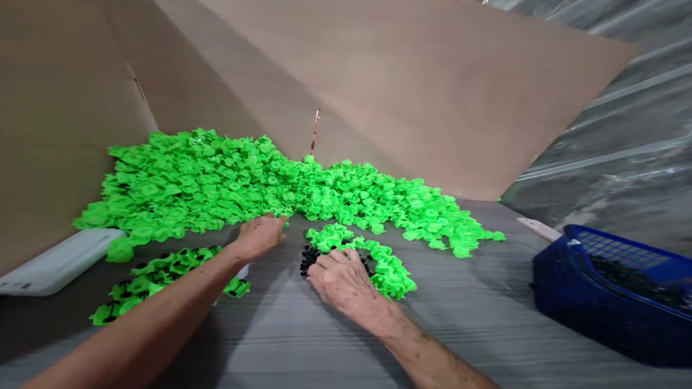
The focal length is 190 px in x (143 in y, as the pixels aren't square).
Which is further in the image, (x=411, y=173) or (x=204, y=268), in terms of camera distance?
(x=411, y=173)

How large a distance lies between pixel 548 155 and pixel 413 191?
2.038 ft

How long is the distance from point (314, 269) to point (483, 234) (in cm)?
53.5

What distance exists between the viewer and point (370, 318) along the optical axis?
228mm

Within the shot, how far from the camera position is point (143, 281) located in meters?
0.23

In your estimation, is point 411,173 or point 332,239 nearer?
point 332,239

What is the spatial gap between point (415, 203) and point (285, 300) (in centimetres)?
43.8

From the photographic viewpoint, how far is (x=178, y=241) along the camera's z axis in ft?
1.10

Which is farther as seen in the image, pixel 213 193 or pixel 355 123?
pixel 355 123

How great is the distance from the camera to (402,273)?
0.36m

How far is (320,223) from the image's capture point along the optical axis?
49.7 cm

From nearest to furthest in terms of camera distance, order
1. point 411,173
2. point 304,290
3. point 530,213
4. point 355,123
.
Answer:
1. point 304,290
2. point 355,123
3. point 411,173
4. point 530,213

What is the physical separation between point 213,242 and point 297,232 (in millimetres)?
178

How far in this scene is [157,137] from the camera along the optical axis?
0.42 meters

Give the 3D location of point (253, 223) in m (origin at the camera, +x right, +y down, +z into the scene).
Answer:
(-0.168, 0.070, 0.325)

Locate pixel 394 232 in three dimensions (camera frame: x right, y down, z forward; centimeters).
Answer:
(12.5, 13.4, 52.9)

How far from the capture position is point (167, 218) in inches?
13.09

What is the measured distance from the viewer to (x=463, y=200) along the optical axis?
2.691 feet

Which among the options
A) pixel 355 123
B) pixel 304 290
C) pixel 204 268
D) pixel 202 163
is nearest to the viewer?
pixel 204 268

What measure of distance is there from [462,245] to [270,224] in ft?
1.52

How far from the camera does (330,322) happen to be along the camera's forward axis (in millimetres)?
266

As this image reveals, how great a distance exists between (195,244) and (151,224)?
3.91 inches

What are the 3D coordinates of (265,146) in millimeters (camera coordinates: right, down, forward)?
(-215, -171, 493)
